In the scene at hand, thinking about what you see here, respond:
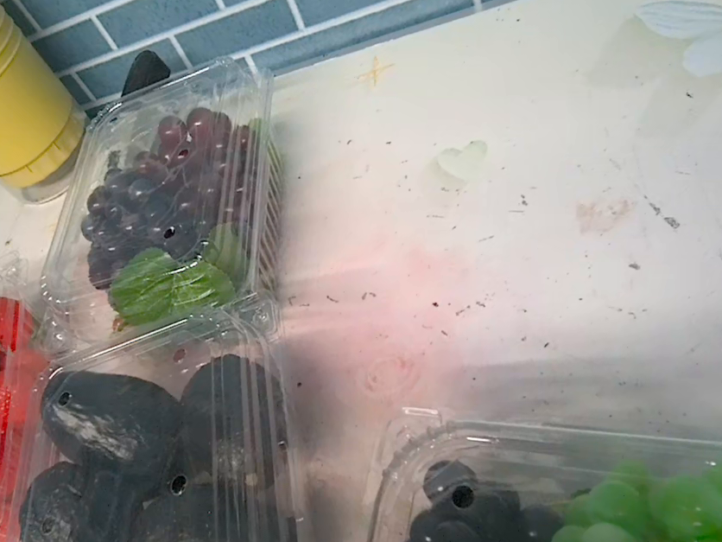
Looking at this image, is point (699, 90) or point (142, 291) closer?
point (142, 291)

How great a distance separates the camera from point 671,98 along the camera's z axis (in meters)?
0.400

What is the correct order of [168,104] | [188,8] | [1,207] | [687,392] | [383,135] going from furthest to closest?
[1,207] > [188,8] > [383,135] > [168,104] > [687,392]

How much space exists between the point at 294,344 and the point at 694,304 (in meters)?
0.225

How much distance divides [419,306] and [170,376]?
0.157 meters

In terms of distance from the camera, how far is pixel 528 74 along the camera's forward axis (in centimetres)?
45.4

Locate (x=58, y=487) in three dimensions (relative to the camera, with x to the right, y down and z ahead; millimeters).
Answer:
(-151, 101, 268)

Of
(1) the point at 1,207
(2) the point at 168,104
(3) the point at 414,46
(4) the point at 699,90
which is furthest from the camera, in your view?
(1) the point at 1,207

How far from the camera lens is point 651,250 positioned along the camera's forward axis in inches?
13.51

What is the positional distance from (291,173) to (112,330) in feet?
0.635

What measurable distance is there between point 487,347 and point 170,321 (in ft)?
0.593

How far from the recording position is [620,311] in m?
0.328

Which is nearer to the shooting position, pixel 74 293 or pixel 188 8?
pixel 74 293

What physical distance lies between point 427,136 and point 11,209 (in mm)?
452

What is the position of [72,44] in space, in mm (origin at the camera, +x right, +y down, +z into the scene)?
(-293, -211, 581)

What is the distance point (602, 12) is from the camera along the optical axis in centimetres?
46.3

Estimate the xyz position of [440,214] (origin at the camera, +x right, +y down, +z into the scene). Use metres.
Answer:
(0.051, -0.033, 0.406)

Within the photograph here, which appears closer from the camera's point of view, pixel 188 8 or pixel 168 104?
pixel 168 104

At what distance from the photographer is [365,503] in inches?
12.18

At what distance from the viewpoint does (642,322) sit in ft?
1.053

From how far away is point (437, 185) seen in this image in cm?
42.2

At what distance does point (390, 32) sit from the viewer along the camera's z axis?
0.568 metres

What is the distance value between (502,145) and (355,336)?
0.533 feet
